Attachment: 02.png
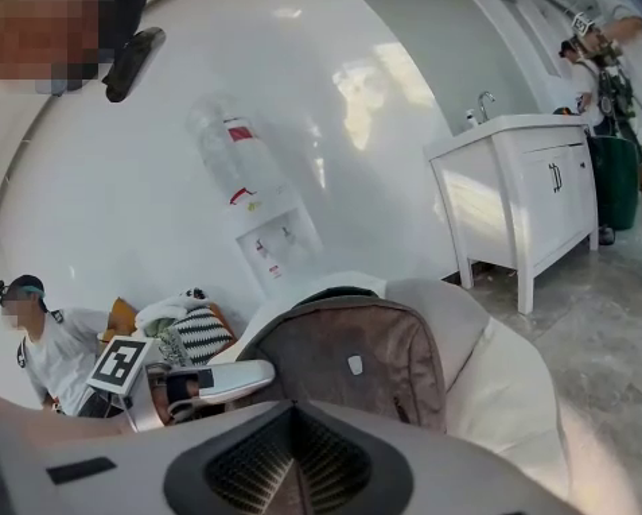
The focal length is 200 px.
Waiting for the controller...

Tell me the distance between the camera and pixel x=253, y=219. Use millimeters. 688
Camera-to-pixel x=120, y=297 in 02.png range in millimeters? 941
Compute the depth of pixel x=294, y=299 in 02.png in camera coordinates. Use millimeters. 598
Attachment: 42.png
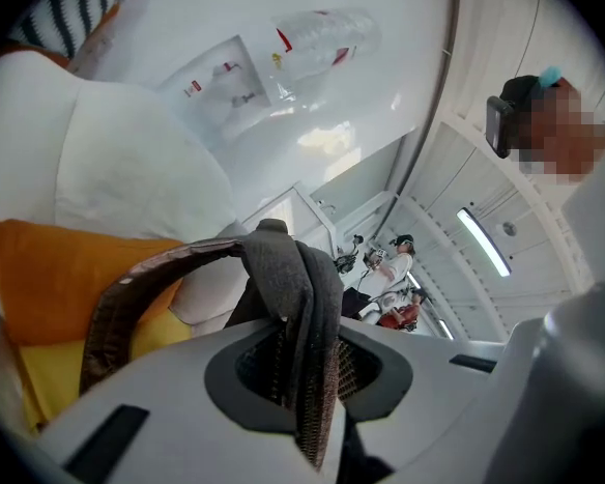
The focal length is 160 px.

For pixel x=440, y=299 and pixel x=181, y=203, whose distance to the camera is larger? pixel x=440, y=299
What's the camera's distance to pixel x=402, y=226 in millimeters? 3751
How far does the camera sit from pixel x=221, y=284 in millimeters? 393
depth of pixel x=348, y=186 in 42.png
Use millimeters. 2063
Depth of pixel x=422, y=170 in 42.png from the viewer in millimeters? 2163
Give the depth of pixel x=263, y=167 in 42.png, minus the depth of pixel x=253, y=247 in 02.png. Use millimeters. 242
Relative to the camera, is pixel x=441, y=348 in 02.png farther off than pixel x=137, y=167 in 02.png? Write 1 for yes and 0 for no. 0
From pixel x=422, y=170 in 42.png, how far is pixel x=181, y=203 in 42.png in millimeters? 3193
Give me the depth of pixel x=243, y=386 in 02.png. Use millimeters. 147
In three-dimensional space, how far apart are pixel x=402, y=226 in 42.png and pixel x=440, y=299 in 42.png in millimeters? 2463
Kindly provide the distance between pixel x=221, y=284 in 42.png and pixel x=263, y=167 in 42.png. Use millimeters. 824
